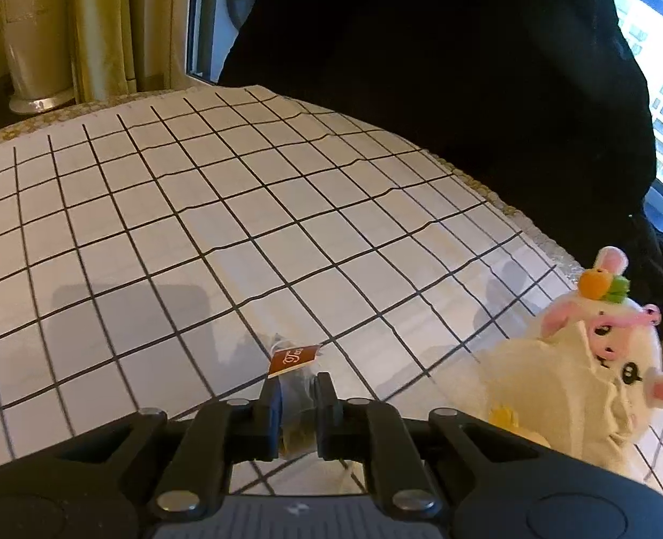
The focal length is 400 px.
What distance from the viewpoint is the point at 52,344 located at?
0.604 ft

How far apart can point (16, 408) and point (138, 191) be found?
7.27 inches

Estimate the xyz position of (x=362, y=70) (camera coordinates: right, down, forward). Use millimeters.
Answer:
(43, -251, 464)

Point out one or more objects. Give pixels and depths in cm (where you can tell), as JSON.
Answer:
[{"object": "checked tablecloth", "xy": [139, 229], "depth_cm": 25.5}, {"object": "red paper tag", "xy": [293, 358]}]

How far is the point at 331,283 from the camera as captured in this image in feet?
0.853

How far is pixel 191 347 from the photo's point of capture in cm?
20.7

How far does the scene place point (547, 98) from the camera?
42.9 cm

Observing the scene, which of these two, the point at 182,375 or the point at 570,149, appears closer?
the point at 182,375

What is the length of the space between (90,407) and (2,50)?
1.686m

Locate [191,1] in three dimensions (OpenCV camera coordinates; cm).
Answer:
(-45.0, -92.0, 108.1)

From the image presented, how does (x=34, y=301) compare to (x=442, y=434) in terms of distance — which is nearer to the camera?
(x=442, y=434)

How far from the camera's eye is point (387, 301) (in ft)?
0.853

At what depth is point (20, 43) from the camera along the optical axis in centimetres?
91.5

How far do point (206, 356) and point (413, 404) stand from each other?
0.118 meters

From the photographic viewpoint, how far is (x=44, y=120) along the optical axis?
326mm

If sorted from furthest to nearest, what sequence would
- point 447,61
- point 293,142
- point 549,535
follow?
point 447,61 → point 293,142 → point 549,535

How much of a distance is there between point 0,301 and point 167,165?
0.174 metres

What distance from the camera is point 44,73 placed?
41.32 inches
